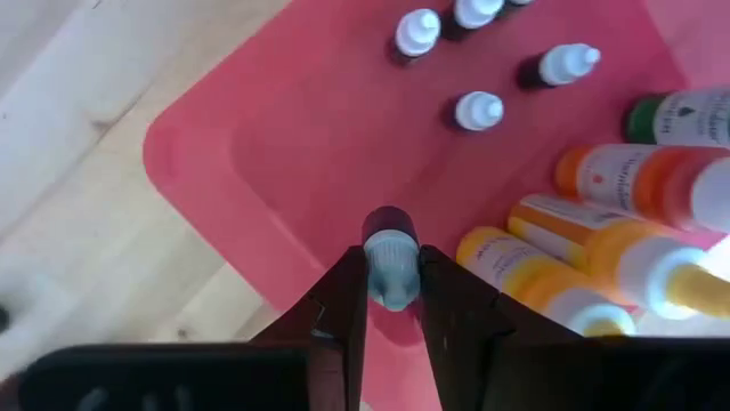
The breadth of the small bottle seen at <553, 69> is about 1.7 cm.
